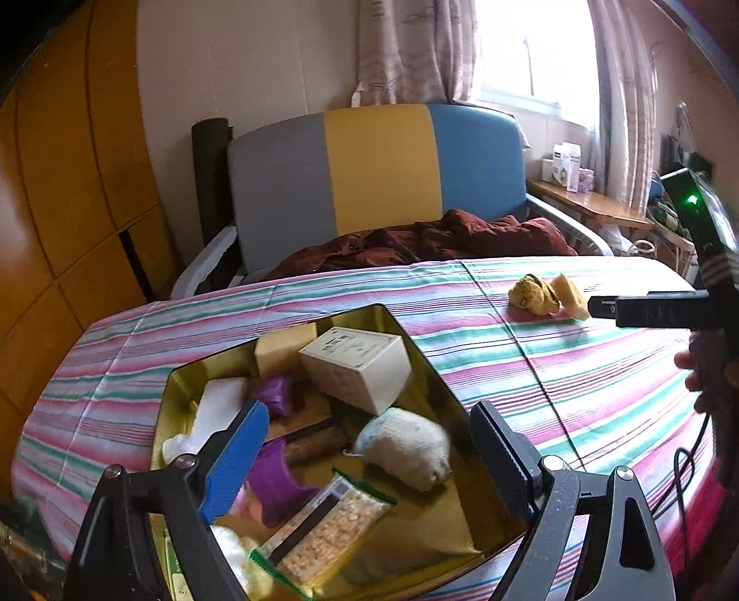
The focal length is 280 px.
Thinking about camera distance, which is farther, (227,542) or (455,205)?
(455,205)

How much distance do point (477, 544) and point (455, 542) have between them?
1.8 centimetres

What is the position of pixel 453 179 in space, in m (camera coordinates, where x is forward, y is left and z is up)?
(0.834, -0.296, 0.480)

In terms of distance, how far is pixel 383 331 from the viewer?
1.100 ft

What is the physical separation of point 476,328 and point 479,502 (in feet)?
0.757

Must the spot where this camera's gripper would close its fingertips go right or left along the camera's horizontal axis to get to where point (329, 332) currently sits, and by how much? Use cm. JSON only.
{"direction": "left", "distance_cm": 3.8}

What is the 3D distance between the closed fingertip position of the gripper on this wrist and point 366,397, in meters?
0.101

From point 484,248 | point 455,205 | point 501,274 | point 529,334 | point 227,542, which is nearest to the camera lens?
point 227,542

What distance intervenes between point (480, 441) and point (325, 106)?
4.092ft

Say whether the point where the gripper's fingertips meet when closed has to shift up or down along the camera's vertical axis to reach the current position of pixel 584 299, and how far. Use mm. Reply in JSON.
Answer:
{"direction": "up", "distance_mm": 68}

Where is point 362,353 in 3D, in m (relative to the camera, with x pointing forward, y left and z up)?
(0.233, 0.003, -0.026)

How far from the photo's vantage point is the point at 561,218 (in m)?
0.682

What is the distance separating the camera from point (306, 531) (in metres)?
0.164

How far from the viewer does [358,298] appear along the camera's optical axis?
43.7 cm

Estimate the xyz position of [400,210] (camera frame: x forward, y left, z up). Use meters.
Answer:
(0.912, -0.117, 0.384)

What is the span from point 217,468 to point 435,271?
0.466 meters

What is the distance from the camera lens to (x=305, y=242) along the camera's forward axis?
100.5 cm

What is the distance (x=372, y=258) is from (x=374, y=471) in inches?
21.25

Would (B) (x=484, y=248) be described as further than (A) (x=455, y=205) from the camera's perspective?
No

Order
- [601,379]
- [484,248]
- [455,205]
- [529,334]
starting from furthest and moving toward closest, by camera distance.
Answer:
[455,205], [484,248], [529,334], [601,379]

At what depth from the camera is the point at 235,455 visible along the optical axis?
82 millimetres

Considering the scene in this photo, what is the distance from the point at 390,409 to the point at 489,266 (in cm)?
37.6

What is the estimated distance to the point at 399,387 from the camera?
242mm

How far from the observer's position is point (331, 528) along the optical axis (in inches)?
6.52

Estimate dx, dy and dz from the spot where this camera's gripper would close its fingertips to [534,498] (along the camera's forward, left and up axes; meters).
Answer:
(-0.073, -0.048, -0.015)

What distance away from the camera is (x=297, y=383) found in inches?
11.52

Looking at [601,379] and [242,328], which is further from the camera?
[242,328]
